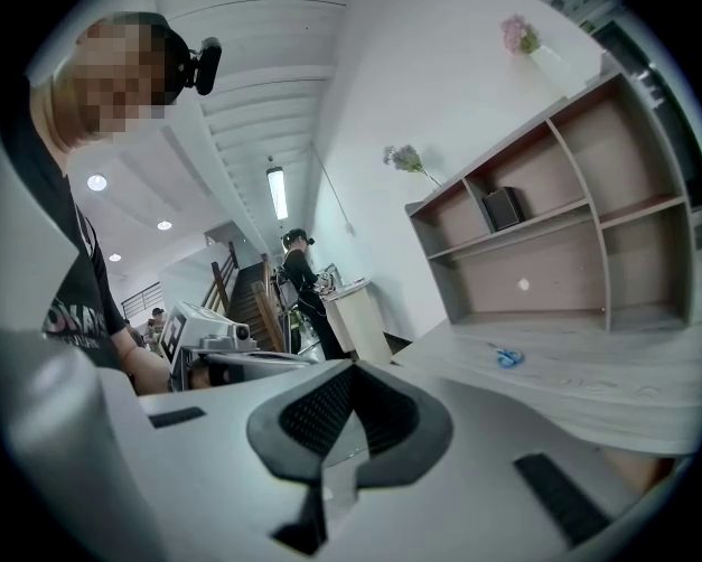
which farther the point at 295,196 or the point at 256,237	the point at 256,237
point-to-point distance the point at 256,237–the point at 288,159	1.53 m
the point at 319,179 vs the point at 233,370 nearer	the point at 233,370
